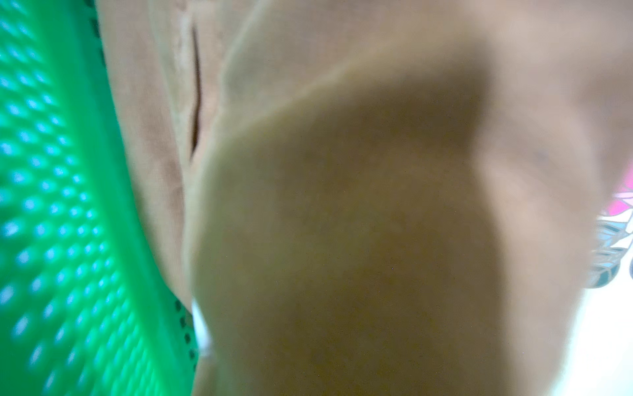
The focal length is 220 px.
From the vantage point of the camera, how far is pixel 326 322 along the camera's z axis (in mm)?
65

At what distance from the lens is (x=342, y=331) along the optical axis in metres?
0.066

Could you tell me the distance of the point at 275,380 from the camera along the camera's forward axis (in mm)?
68

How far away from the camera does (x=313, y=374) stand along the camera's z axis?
62mm
